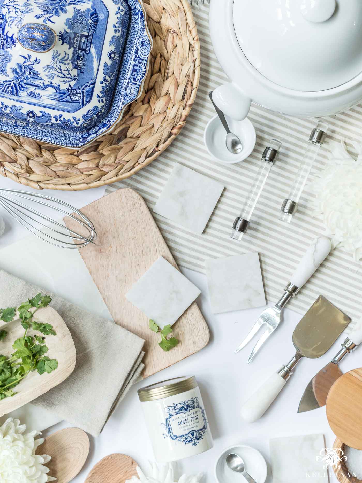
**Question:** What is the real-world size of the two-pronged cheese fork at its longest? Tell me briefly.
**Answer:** I make the two-pronged cheese fork about 8.7 in.

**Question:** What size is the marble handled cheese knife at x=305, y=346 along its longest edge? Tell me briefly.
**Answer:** Maybe 8.7 in.

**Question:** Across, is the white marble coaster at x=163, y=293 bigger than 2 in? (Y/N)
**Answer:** Y

